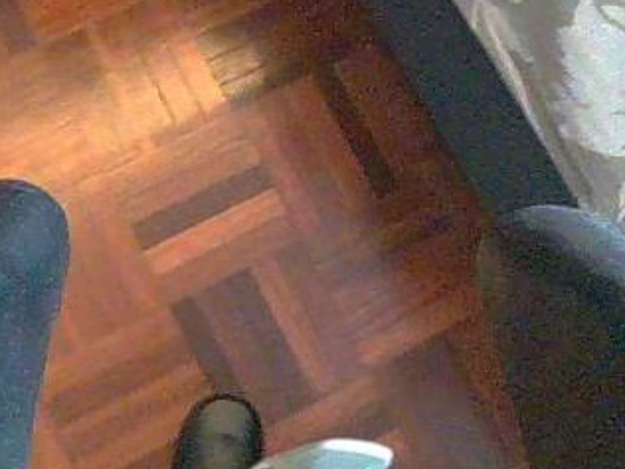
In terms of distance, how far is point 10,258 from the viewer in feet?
0.249

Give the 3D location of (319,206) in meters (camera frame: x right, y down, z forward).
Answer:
(0.004, -0.024, 0.692)

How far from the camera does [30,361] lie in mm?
81

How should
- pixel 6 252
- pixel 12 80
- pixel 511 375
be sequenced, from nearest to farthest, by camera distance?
1. pixel 6 252
2. pixel 511 375
3. pixel 12 80

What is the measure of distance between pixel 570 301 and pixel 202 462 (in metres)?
0.593

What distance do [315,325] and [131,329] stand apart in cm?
15.5

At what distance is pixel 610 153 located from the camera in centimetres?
46.1

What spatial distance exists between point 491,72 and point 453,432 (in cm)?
31.5

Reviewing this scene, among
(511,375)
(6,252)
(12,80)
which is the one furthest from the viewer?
(12,80)

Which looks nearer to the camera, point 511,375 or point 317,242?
point 511,375

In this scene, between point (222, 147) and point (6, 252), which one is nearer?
point (6, 252)

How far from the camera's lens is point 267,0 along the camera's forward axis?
2.301ft

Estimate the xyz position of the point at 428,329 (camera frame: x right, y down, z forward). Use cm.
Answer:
(9.6, 8.0, 69.7)

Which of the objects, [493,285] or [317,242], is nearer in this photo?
[493,285]

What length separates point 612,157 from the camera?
0.460 m

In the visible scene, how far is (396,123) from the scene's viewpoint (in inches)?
27.92

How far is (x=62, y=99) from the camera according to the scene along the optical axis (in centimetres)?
66.3

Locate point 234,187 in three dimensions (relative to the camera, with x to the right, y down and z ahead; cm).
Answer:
(-6.9, -4.1, 68.2)

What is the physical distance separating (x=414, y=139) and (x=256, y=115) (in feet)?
0.462

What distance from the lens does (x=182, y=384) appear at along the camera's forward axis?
25.94 inches

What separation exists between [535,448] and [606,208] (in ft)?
1.370

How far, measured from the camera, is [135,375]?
653 mm

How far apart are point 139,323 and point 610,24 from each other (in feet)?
1.385
